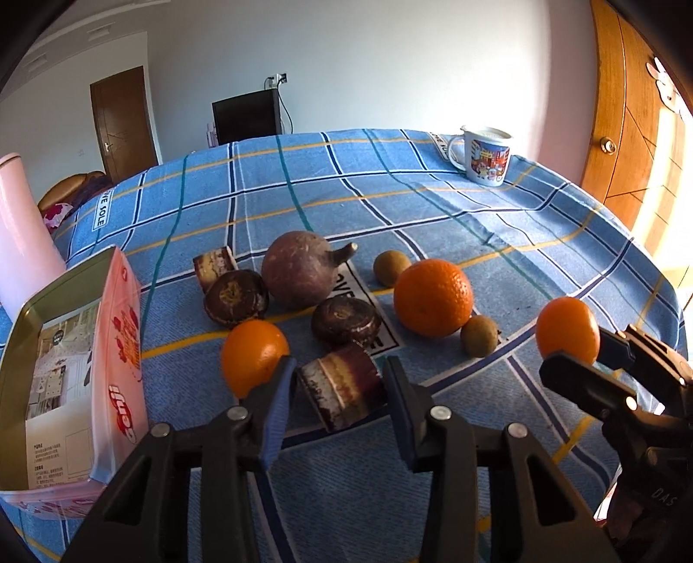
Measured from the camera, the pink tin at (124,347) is 4.7 inches away.
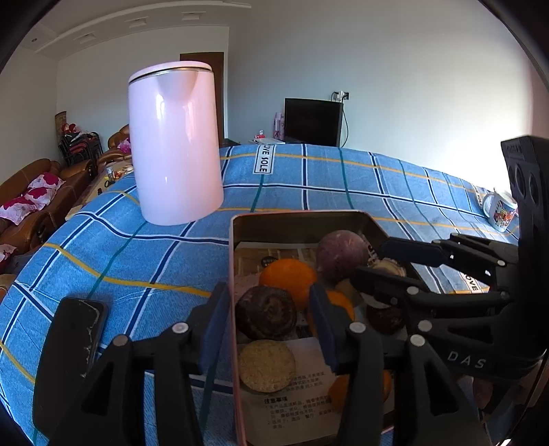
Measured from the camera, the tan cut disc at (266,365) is 4.0 inches away.
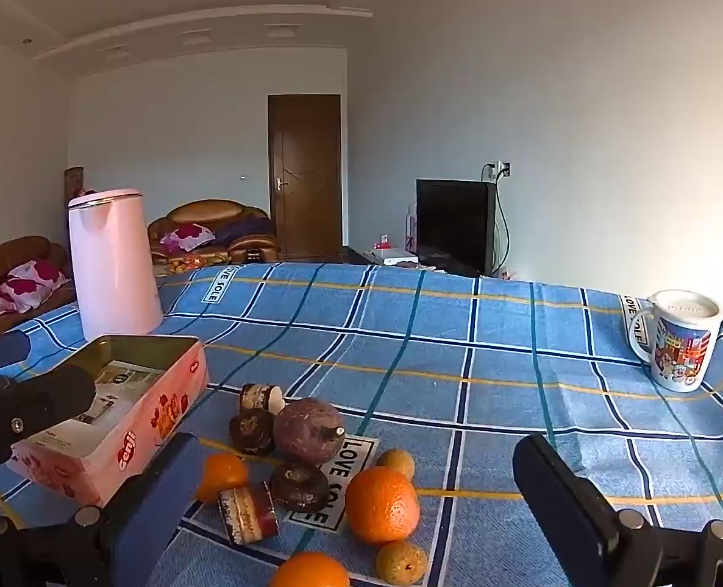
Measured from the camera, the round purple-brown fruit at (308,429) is 9.1 inches away.
